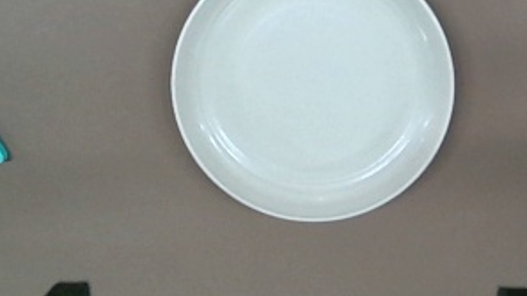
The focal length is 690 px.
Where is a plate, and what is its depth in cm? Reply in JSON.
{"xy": [314, 75], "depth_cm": 50.0}
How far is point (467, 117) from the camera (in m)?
0.510
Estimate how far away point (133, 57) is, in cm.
50.5
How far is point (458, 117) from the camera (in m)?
0.509
